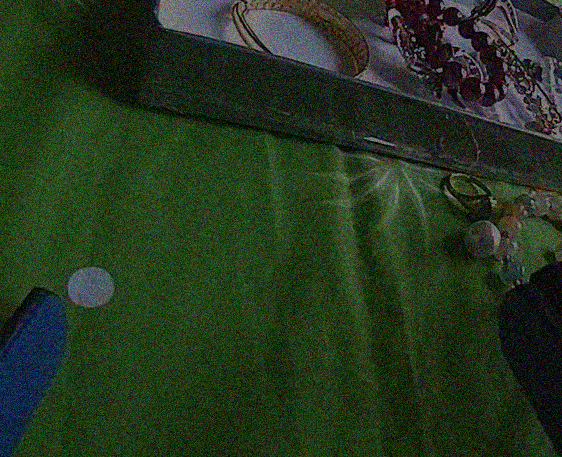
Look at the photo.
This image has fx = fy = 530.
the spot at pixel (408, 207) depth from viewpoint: 8 inches.
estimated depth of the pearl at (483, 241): 7 inches.
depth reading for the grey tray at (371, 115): 7 inches.
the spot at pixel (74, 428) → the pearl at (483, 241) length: 6 inches.
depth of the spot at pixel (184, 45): 6 inches.
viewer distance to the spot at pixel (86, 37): 7 inches.
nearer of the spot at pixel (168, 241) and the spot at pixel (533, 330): The spot at pixel (533, 330).
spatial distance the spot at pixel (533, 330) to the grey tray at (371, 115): 4 inches.
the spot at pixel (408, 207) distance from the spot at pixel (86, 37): 5 inches.
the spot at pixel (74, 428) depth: 4 inches.
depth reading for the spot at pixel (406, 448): 5 inches.
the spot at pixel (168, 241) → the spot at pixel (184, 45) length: 2 inches.
